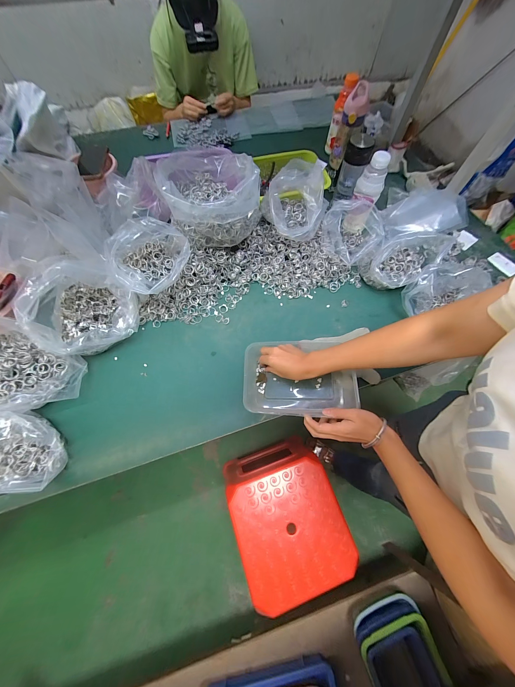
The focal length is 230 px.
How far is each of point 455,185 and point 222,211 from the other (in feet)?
2.331

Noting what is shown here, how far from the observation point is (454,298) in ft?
1.875

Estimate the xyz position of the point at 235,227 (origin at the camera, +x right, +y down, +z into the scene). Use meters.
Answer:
(-0.050, -0.259, 0.525)

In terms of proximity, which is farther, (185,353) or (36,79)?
(36,79)

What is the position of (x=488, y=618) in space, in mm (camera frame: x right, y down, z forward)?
(223, 266, 227)

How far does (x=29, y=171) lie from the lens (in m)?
0.582

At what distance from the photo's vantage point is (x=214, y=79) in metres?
1.056

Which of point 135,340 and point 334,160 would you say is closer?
point 135,340

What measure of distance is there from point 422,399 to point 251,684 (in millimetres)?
1225

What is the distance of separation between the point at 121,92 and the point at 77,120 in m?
0.389

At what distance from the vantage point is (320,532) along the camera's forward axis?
614 mm

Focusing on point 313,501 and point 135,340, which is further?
point 313,501

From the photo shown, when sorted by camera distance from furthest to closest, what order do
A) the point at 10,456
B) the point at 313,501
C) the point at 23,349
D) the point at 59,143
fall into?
the point at 59,143 > the point at 313,501 > the point at 23,349 > the point at 10,456

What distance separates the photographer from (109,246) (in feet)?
1.420

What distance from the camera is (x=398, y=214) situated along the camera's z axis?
0.714 meters

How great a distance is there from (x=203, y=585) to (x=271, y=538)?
59.6cm

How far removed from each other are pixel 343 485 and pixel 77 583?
1138mm

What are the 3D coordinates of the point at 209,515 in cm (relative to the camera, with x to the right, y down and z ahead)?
(-20.7, 74.8, 102.1)

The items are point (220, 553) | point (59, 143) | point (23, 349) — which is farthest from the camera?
point (220, 553)

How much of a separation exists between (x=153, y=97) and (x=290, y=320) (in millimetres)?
1520

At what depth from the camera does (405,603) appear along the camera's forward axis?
69.7cm

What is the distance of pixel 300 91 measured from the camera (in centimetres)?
192.1

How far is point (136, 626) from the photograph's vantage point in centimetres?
85.8
